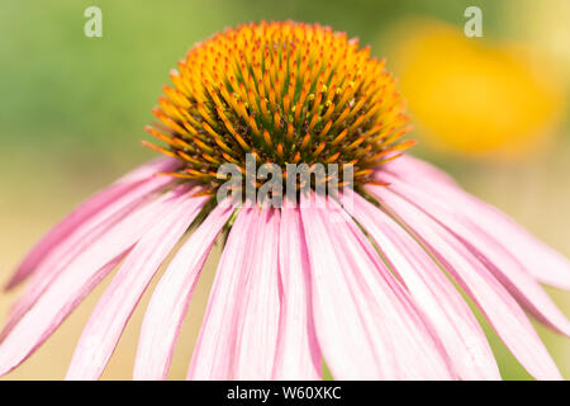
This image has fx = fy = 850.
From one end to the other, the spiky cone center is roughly 3.5 cm.
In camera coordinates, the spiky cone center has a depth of 11.5 cm.
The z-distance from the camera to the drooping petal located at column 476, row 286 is 10.7 cm.
